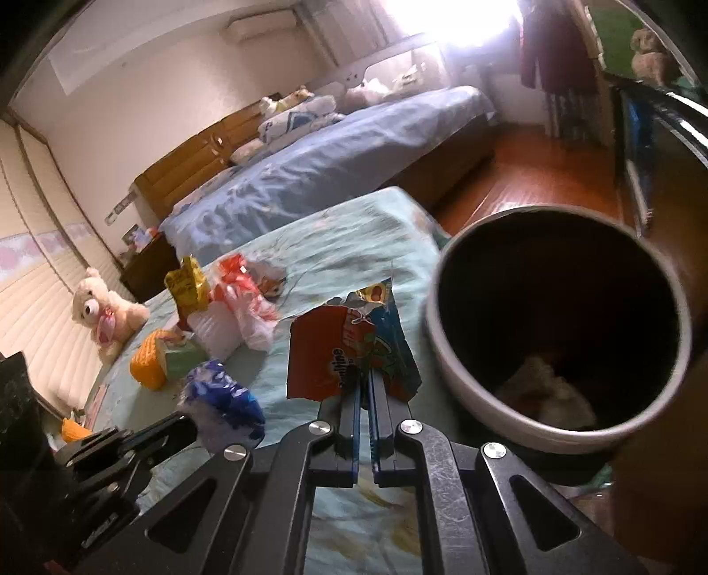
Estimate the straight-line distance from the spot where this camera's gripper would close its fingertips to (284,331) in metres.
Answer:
0.155

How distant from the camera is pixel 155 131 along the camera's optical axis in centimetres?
162.2

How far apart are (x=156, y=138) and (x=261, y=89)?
1252 millimetres

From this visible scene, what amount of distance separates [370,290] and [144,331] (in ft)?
1.932

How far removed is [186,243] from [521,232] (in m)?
0.782

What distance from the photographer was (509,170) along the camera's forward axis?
1299 millimetres

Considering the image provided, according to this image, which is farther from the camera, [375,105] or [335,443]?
[375,105]

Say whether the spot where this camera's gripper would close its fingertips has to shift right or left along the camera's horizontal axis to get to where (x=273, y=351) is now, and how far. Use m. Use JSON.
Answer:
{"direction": "left", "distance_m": 0.084}

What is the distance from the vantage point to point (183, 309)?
270mm

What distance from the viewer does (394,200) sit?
372mm

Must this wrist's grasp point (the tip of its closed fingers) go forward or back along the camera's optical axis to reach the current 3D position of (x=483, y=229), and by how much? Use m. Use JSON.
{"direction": "forward", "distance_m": 0.080}

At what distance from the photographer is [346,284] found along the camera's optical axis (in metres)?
0.277

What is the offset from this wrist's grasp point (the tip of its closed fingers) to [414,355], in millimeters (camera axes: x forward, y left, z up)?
(60, -38, 0)

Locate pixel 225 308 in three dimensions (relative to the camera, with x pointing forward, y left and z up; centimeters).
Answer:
(26.3, 14.2, -0.5)

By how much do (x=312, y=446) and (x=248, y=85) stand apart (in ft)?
10.906

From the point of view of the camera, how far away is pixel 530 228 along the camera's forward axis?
0.202 meters

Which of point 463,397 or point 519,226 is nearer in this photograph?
point 463,397

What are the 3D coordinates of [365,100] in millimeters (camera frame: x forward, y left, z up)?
(1793, -42, 1682)

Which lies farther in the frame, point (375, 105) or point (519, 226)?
point (375, 105)

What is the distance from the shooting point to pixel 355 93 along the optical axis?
5.848 ft

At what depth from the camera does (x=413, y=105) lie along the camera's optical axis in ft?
3.126

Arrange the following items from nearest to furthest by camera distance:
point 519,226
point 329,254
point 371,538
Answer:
point 371,538
point 519,226
point 329,254

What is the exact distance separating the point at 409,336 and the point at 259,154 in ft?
8.191

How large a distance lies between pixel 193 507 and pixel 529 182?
5.329 feet

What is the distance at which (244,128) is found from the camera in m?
2.170

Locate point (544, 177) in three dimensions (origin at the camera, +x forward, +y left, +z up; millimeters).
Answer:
(1135, -1024, 703)

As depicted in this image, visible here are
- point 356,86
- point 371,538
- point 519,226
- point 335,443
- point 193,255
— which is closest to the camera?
point 335,443
